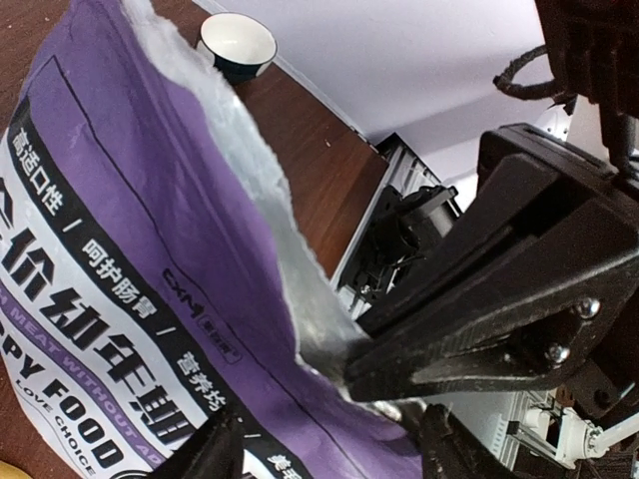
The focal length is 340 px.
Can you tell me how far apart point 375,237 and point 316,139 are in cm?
17.3

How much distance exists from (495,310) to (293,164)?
0.418 meters

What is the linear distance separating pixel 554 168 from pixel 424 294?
5.5 centimetres

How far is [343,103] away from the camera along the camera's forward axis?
570 mm

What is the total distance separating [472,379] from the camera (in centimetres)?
8.1

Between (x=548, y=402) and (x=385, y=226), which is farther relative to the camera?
(x=548, y=402)

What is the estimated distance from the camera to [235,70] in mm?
383

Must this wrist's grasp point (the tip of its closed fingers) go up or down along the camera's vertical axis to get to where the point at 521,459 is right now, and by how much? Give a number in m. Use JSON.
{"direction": "down", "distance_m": 0.413}

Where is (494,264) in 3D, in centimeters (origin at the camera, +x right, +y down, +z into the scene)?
(3.9, 0.4, 7.1)

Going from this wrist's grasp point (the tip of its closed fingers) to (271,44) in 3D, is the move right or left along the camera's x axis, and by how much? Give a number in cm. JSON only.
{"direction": "left", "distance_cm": 8.3}

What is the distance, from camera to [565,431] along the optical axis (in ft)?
2.106

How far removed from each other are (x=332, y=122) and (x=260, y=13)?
0.244 meters

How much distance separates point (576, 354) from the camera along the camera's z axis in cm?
7.6

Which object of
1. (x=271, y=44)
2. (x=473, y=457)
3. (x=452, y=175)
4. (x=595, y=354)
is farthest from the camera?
(x=452, y=175)

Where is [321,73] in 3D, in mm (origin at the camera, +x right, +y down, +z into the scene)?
(-11, -310, 538)

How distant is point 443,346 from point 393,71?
53.0cm

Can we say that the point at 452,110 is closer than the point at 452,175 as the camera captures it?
Yes

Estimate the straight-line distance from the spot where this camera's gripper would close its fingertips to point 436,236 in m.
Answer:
0.320

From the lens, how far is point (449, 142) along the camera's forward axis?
1.809 feet

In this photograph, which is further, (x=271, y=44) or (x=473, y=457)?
(x=271, y=44)

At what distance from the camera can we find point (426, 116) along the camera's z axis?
1.739 feet

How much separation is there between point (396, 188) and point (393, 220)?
13.0cm

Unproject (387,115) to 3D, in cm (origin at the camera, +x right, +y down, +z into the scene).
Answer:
(10.6, -23.8, 55.8)

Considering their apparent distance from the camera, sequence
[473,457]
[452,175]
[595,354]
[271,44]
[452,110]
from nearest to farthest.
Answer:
[473,457]
[595,354]
[271,44]
[452,110]
[452,175]

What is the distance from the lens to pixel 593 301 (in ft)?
0.204

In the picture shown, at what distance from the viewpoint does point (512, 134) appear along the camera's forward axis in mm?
100

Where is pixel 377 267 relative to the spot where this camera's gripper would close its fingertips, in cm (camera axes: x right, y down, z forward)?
(6.9, -2.7, 37.7)
